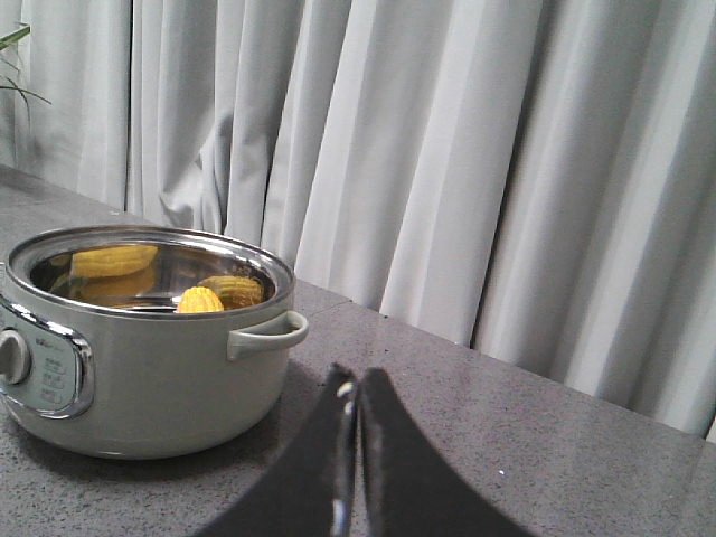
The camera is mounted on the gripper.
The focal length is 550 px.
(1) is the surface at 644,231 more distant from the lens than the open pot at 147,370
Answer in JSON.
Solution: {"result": true}
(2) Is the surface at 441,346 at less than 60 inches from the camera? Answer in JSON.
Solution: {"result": true}
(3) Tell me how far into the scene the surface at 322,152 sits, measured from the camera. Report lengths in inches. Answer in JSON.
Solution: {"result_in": 34.5}
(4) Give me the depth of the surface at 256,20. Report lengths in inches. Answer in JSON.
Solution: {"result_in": 35.0}
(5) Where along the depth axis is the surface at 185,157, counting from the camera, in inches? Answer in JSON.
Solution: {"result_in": 42.6}
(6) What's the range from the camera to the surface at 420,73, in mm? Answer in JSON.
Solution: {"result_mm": 790}
